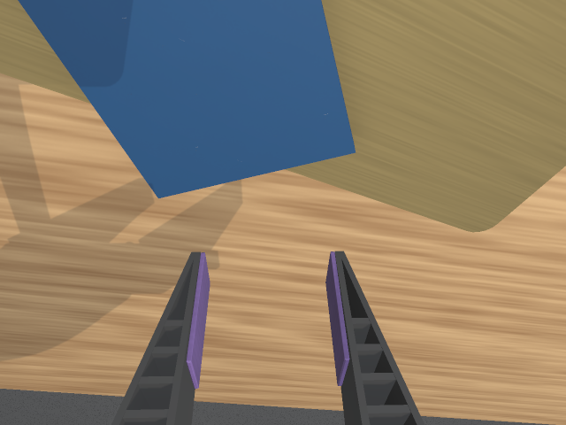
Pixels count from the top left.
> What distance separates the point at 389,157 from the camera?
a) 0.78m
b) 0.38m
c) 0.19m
c
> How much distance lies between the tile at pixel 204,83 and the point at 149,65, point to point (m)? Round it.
0.02m.
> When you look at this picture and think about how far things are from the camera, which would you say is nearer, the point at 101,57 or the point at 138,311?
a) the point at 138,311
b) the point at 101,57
b
